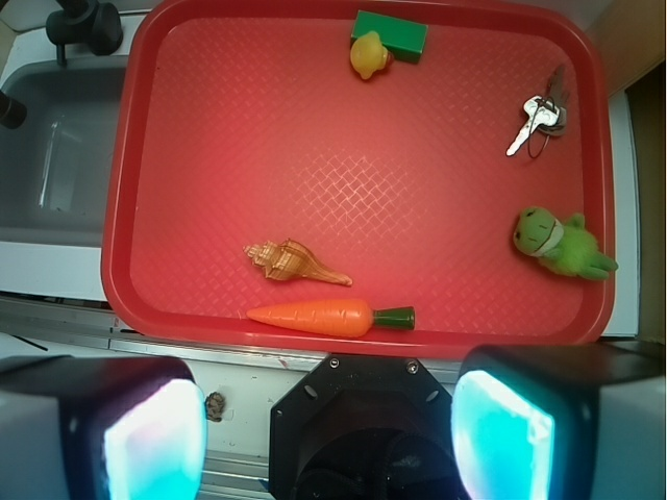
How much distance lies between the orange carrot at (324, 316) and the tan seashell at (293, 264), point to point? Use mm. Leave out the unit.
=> 46
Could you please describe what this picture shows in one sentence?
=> A red tray next to a grey sink holds a toy carrot, a seashell, a green plush toy, some keys, a green block and a small yellow object, with parts of a gripper visible at the bottom.
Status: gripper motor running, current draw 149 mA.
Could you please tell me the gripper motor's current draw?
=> The gripper motor's current draw is 149 mA.
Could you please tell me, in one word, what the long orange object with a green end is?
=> Carrot
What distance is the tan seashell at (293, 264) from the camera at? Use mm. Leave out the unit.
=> 263
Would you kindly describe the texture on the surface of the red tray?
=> The red tray has a fine crisscross, diamond-like texture.
